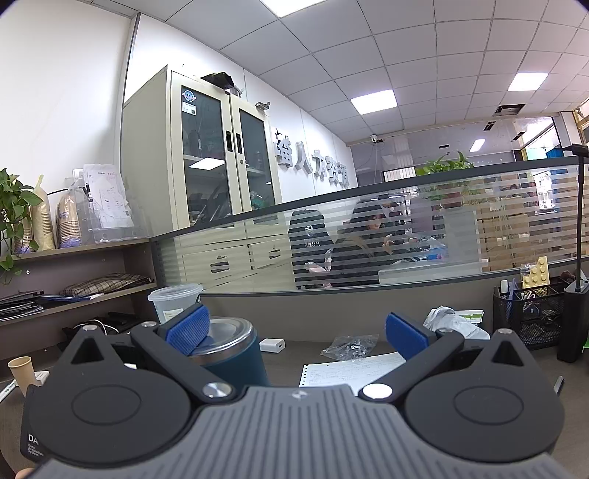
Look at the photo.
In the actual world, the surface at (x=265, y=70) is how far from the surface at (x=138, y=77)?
1.43 meters
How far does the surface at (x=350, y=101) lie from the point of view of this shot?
3.10 meters
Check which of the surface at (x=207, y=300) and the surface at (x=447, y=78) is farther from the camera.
the surface at (x=447, y=78)
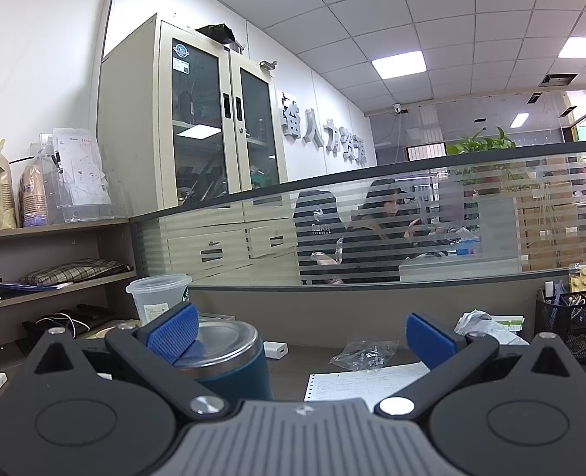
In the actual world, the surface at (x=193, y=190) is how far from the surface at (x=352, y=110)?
3.64 meters
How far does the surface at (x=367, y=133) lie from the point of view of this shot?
4.58 meters
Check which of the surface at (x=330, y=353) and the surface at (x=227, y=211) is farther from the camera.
the surface at (x=227, y=211)
